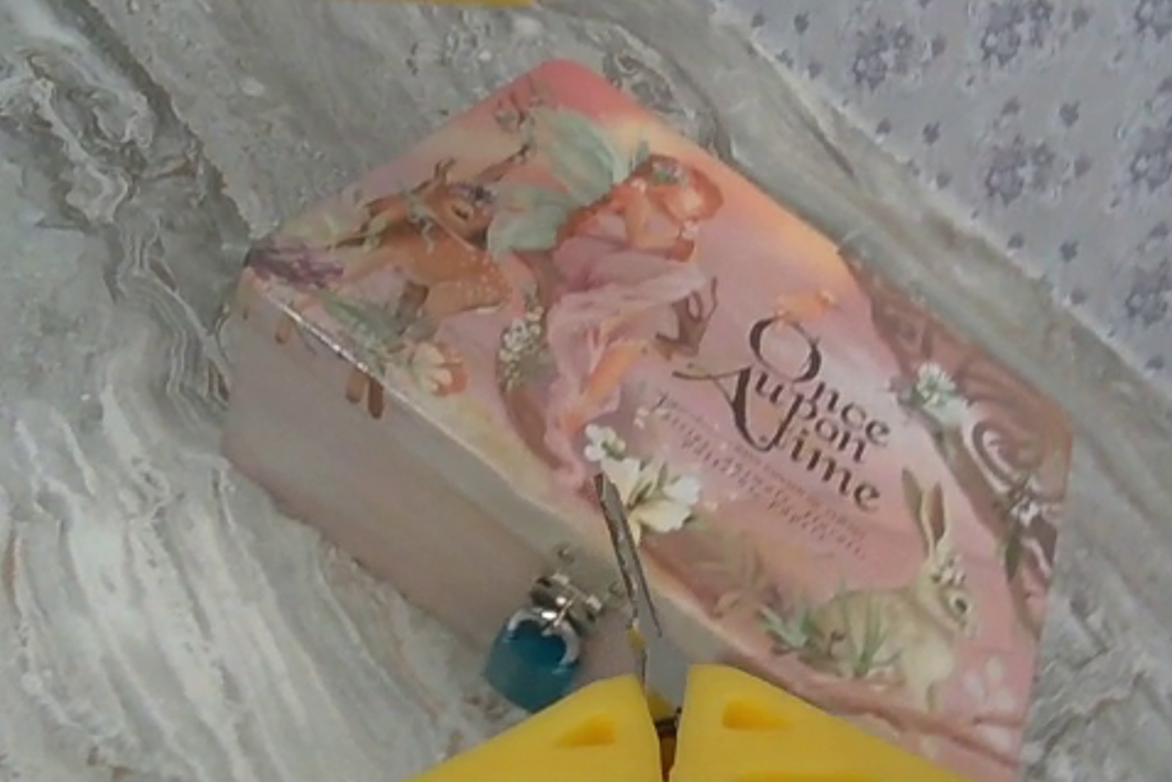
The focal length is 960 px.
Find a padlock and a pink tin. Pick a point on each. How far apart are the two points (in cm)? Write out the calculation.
Padlock: pixel (528, 653), depth ≈ 26.3 cm
Pink tin: pixel (479, 302), depth ≈ 27.1 cm
Difference across the image ≈ 9.8 cm
Depth difference = 27.1 - 26.3 = 0.8 cm
Distance = sqrt(difference across the image^2 + depth difference^2) = sqrt(9.8^2 + 0.8^2) = 9.8 cm
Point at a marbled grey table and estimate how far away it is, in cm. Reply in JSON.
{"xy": [62, 413], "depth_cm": 28.9}
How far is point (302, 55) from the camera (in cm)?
43.6
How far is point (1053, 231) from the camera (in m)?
0.609
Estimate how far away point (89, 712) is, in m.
0.244
